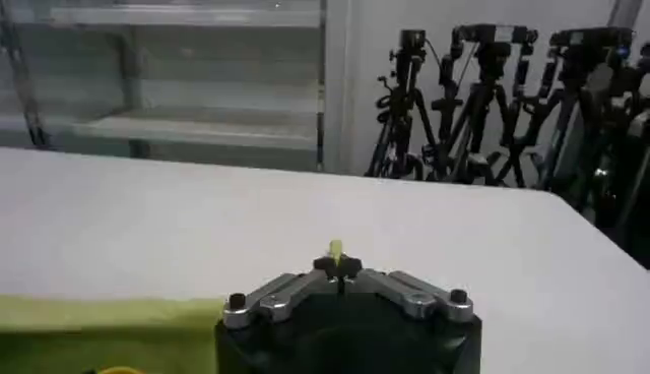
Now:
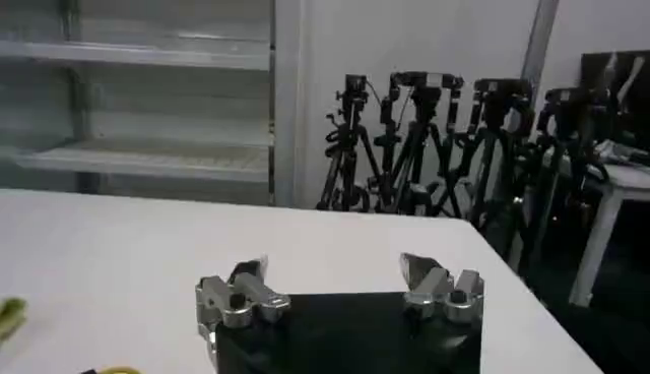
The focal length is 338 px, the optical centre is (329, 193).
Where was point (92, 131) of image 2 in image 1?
[142, 99]
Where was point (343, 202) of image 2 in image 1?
[394, 173]
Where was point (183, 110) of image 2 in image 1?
[228, 75]
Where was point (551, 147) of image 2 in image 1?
[644, 112]
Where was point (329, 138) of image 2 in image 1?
[380, 104]
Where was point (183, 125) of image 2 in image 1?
[228, 91]
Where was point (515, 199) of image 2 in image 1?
[597, 172]
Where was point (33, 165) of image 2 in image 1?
[89, 132]
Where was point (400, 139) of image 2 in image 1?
[461, 103]
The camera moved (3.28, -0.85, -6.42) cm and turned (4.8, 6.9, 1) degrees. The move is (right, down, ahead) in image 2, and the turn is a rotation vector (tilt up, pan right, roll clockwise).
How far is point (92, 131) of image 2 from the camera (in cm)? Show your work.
Match in image 1: (142, 99)
Lens distortion: small
Without the rotation = (142, 99) rotated by (-4.8, -6.9, -1) degrees = (88, 127)
Parallax in x = 88 - 92 = -4 px, too small to triangulate
Depth ≈ 147.9 cm
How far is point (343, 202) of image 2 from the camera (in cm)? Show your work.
Match in image 1: (394, 173)
Lens distortion: small
Without the rotation = (394, 173) rotated by (-4.8, -6.9, -1) degrees = (352, 201)
Parallax in x = 352 - 343 = 9 px, too small to triangulate
Depth ≈ 117.6 cm
